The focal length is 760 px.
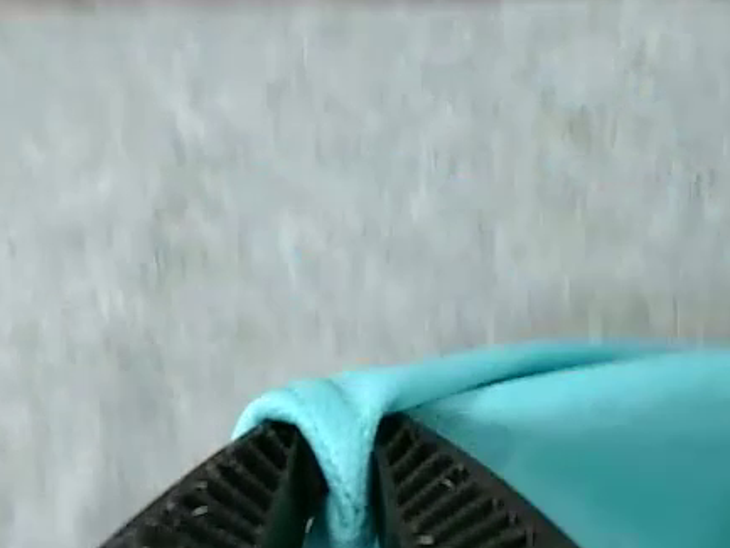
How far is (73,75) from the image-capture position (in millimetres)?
293

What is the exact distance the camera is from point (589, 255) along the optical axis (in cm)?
24.0

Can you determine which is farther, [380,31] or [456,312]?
[380,31]

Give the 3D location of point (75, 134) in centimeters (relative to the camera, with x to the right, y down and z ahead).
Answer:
(-10.4, -5.0, 27.9)

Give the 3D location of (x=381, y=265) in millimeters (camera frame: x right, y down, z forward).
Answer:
(5, -3, 245)

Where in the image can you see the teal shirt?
(698,476)

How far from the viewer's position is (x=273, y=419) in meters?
0.126

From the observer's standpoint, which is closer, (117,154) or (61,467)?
(61,467)

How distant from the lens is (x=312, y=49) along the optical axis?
0.287m

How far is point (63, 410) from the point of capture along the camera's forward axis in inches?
9.17

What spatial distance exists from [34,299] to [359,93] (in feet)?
0.427

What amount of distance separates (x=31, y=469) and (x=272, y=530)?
15.5 cm

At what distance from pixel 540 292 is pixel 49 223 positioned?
16.5 cm

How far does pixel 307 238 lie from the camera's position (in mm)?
251

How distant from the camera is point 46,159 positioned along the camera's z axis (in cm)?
27.5

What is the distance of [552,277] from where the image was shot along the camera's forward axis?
0.780 ft

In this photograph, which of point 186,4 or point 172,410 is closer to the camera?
point 172,410
